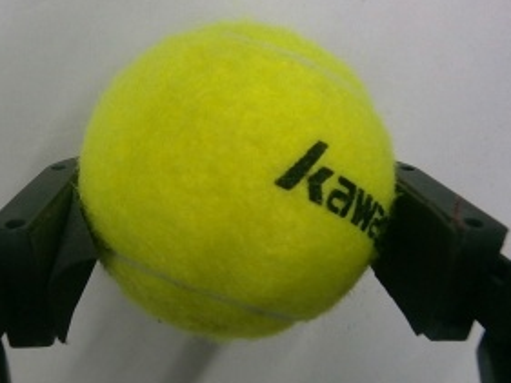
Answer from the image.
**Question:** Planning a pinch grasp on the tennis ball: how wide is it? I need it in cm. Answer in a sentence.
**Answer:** Edge to edge, the tennis ball spans 6.5 centimeters.

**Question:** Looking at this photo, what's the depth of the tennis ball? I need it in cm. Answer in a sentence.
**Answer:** The range from the camera to the tennis ball is 6.9 centimeters.

